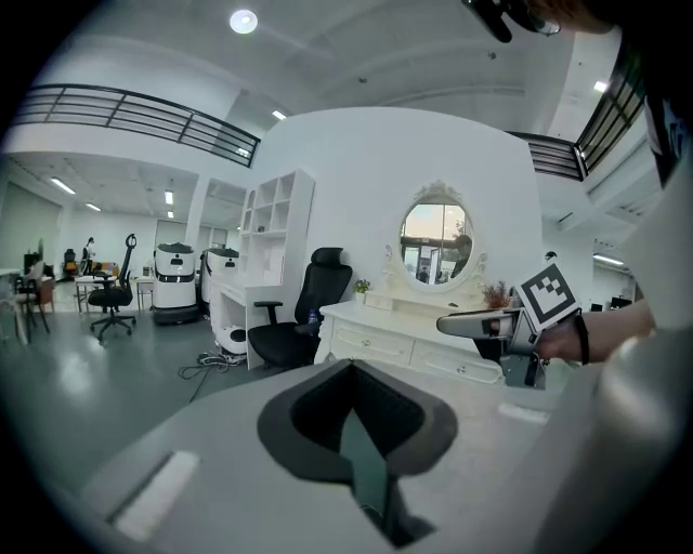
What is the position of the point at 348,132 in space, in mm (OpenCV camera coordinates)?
(-5, -1500, 1354)

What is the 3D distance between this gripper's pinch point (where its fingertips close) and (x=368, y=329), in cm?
61.5

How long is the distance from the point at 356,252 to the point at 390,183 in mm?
595

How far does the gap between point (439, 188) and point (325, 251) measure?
95.3cm

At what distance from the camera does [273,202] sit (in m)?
1.526

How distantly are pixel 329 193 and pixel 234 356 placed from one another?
1757mm

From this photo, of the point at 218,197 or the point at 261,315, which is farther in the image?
the point at 218,197

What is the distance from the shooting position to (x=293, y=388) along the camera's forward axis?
0.067 meters

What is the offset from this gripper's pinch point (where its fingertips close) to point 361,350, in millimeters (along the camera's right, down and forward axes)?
(50, 279, 606)

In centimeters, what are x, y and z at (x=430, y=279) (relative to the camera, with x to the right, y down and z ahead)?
(50.1, 1.0, 94.2)

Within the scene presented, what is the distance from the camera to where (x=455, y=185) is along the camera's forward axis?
0.847 metres

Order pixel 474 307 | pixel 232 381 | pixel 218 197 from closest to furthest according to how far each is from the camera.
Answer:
pixel 474 307
pixel 232 381
pixel 218 197

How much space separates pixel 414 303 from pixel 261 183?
210.0cm

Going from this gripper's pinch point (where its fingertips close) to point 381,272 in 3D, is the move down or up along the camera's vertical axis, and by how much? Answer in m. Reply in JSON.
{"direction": "up", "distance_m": 0.093}

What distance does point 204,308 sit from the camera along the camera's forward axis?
2.026 m

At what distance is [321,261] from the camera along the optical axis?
1.361 m

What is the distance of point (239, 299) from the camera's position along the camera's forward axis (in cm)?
118.8

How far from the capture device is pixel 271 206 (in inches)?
61.44

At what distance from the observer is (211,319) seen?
63.16 inches

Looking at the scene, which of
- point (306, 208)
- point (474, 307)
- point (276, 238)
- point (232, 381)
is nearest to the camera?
point (474, 307)

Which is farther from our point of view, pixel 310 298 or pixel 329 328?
pixel 310 298

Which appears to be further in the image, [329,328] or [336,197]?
[336,197]

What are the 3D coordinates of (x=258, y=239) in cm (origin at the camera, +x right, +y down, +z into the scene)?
(-108.7, -46.3, 179.5)

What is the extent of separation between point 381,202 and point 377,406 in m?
1.280

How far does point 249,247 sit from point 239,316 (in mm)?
805

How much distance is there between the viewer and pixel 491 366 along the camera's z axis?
1.416ft

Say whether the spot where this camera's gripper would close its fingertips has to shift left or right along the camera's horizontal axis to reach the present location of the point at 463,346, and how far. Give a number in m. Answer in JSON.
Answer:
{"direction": "right", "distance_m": 0.415}
